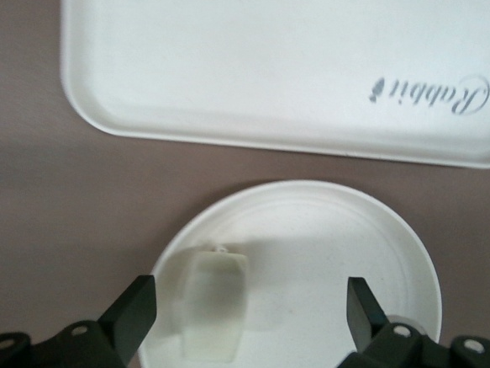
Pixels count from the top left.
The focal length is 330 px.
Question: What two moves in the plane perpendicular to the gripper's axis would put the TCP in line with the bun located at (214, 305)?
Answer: 3 centimeters to the left, 3 centimeters down.

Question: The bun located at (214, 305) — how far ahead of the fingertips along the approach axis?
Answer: 4 centimeters.

